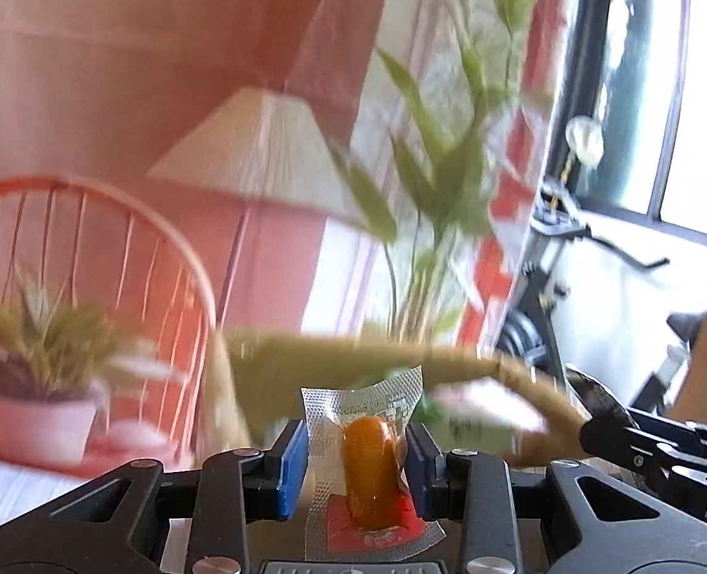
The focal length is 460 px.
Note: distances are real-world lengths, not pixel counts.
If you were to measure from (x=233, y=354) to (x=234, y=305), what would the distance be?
177mm

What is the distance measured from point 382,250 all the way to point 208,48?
336 mm

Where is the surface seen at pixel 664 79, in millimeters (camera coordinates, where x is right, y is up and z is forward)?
(1155, 797, 1321)

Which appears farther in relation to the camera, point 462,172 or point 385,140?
point 462,172

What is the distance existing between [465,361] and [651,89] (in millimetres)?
1648

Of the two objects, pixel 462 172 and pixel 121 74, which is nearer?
pixel 121 74

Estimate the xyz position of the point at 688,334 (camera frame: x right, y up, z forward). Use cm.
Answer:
(71.3, -8.8, 79.7)

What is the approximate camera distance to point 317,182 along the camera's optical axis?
0.531 metres

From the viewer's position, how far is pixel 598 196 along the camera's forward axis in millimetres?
1634

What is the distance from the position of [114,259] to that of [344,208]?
0.903 ft

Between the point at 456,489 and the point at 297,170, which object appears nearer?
the point at 456,489

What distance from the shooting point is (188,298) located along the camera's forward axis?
0.494 m

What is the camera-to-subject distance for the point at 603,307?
137.4 cm

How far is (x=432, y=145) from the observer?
60.1 cm

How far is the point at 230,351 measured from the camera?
1.168 ft

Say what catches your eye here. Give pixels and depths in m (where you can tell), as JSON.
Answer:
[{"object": "potted plant", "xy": [31, 361], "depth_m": 0.410}, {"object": "orange chair", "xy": [50, 249], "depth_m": 0.394}, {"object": "brown cardboard carton", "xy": [529, 392]}, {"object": "clear sachet", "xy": [361, 449]}]

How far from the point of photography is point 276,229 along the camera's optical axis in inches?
20.63

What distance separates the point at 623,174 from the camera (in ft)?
4.983
